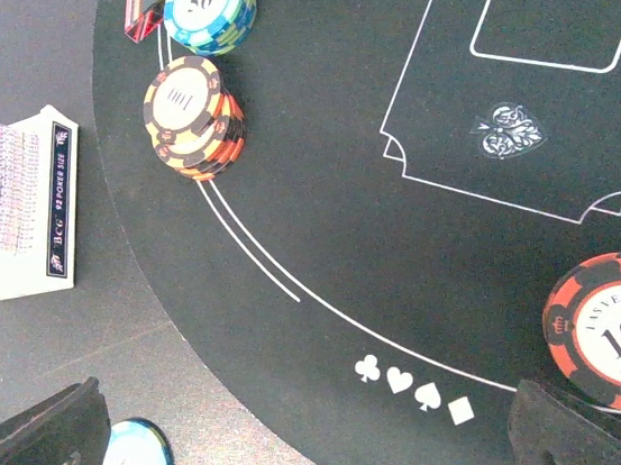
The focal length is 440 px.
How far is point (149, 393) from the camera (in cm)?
18.9
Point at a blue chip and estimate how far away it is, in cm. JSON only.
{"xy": [209, 11], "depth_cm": 18.6}
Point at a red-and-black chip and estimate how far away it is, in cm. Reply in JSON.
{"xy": [610, 333], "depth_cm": 11.4}
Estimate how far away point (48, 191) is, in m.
0.211
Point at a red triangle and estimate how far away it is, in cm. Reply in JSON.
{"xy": [142, 11], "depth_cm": 21.6}
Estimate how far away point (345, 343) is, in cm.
15.8
